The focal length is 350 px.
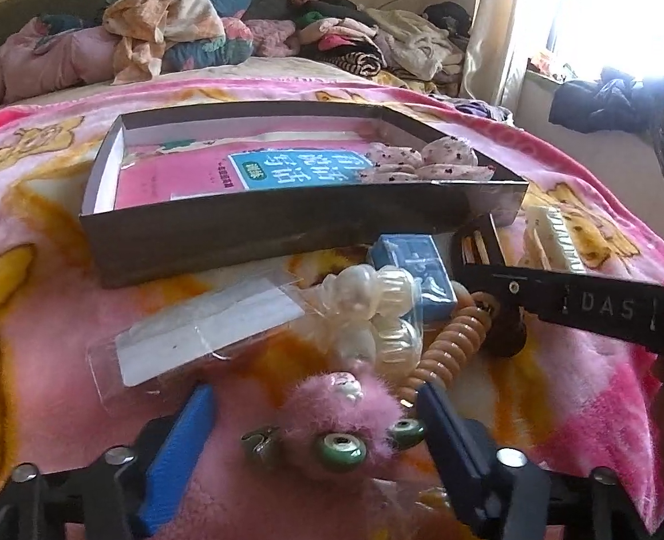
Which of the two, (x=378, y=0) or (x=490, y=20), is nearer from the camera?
(x=490, y=20)

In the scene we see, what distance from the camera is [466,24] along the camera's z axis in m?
1.653

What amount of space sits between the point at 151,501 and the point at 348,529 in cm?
6.2

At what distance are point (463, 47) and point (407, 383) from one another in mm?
2086

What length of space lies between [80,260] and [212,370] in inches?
4.32

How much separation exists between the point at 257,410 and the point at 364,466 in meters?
0.047

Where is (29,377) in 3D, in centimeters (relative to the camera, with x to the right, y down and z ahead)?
(-11.9, 4.0, 9.5)

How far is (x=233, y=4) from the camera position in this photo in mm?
1050

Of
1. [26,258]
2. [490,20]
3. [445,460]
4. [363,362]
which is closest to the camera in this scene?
[445,460]

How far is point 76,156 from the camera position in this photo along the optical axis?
281mm

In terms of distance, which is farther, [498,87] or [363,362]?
[498,87]

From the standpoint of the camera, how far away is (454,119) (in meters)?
0.575

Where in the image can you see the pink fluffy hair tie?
(342, 422)

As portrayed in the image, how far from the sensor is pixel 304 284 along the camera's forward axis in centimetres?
16.5

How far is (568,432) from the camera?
0.415 feet

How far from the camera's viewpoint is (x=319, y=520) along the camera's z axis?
8.8cm

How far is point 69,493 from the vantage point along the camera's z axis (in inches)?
2.00

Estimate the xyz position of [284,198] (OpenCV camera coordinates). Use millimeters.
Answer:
(-22, -33, 161)
